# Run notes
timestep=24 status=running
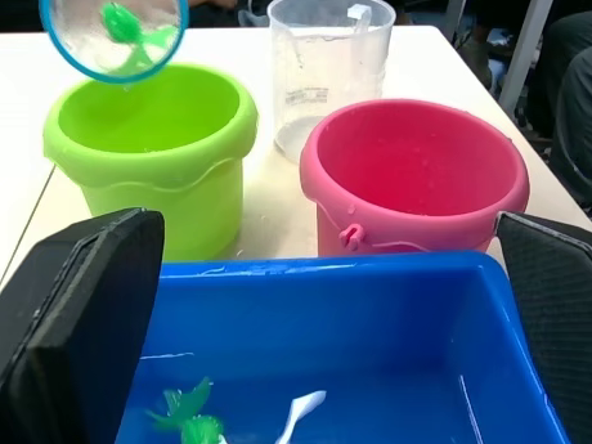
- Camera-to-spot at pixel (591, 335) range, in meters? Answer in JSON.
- {"answer_m": 0.068}
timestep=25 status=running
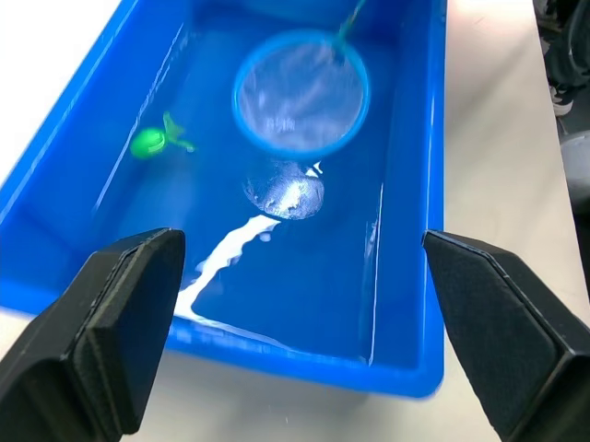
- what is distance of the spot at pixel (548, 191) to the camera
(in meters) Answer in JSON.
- {"answer_m": 0.234}
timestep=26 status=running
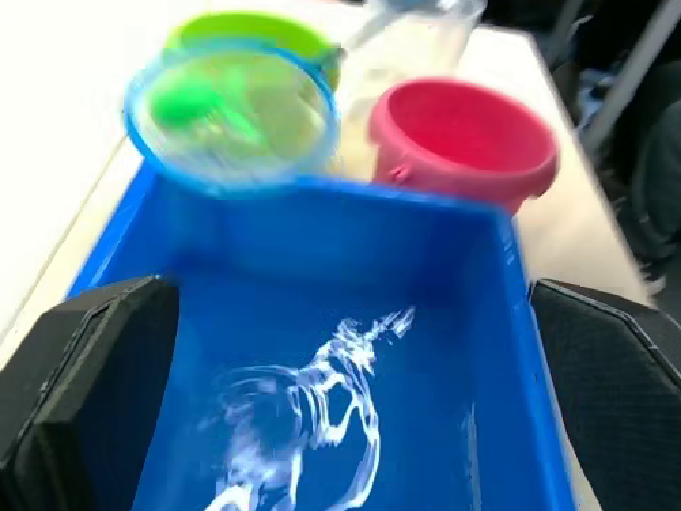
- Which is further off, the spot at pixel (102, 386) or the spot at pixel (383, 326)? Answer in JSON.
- {"answer": "spot at pixel (383, 326)"}
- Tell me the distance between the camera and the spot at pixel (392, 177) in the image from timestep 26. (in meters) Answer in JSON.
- {"answer_m": 0.279}
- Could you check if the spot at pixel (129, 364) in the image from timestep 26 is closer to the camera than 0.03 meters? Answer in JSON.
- {"answer": false}
